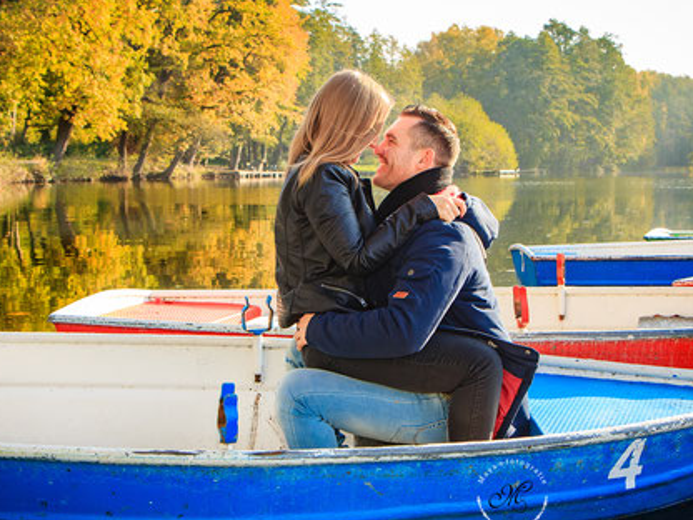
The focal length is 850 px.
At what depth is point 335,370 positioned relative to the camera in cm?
372

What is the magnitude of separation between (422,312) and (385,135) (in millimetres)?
812

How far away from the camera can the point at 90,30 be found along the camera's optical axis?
33.2m

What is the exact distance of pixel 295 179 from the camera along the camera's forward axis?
352 centimetres

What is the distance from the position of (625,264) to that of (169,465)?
27.7 ft

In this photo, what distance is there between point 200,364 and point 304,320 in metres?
2.27

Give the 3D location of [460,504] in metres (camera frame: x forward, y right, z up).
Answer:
(4.26, 0.57, -1.21)

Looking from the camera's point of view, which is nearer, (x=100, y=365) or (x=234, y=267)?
(x=100, y=365)

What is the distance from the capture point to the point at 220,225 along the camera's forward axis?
22.9 metres

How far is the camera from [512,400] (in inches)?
153

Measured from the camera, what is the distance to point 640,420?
4630mm

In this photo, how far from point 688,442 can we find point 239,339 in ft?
9.33

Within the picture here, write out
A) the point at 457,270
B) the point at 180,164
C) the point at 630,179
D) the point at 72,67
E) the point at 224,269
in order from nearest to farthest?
1. the point at 457,270
2. the point at 224,269
3. the point at 72,67
4. the point at 180,164
5. the point at 630,179

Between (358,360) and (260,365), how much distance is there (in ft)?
7.00

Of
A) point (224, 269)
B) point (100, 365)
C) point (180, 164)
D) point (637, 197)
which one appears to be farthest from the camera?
point (180, 164)

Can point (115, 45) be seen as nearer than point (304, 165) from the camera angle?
No

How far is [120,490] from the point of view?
4003mm

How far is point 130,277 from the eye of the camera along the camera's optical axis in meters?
14.4

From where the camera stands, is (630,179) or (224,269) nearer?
(224,269)

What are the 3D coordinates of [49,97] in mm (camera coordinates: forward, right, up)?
(35416, -12326, 6737)

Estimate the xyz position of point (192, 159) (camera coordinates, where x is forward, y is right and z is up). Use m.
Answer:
(52.93, -9.55, 6.25)

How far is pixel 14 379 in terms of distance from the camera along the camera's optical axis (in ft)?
18.3

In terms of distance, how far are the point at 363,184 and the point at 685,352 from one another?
3687 millimetres
